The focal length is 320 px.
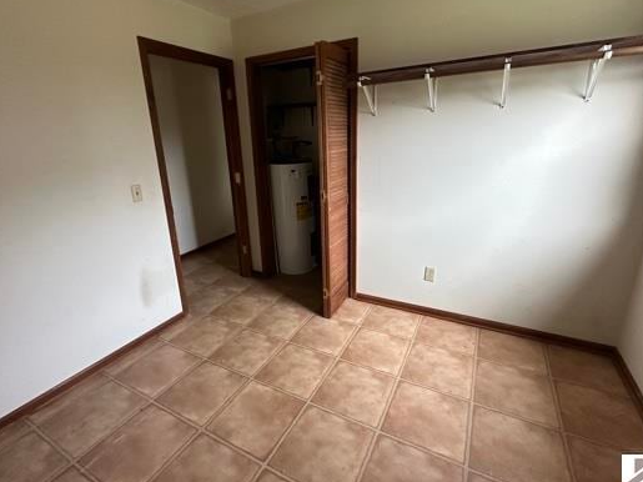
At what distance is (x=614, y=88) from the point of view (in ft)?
5.21

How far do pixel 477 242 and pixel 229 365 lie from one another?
177 cm

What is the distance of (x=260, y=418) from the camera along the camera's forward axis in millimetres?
1584

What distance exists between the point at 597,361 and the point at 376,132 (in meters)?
1.91

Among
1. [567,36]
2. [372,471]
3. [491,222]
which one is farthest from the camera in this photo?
[491,222]

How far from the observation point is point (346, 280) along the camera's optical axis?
8.55 feet

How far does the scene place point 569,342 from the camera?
2.04 m

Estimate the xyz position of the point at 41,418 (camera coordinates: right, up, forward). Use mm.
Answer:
(-1428, -900, 1611)

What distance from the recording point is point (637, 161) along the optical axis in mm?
1647

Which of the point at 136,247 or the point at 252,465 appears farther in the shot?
the point at 136,247

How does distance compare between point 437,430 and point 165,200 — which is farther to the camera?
point 165,200

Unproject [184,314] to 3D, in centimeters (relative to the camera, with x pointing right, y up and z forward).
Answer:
(-108, -56, 247)

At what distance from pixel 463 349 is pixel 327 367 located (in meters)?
0.88

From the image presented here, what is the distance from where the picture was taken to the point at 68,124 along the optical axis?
162cm

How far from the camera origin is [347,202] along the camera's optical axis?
7.83 feet

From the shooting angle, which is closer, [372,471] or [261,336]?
[372,471]

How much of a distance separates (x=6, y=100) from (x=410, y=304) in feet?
8.66

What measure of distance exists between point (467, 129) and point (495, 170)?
11.8 inches

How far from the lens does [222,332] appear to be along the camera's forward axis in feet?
7.49

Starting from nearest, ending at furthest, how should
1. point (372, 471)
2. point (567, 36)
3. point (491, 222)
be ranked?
1. point (372, 471)
2. point (567, 36)
3. point (491, 222)

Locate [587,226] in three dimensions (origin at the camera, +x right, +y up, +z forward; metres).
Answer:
(1.49, 0.09, 1.82)

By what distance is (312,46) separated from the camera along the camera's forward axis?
2192 mm

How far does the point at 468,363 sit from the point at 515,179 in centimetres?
113
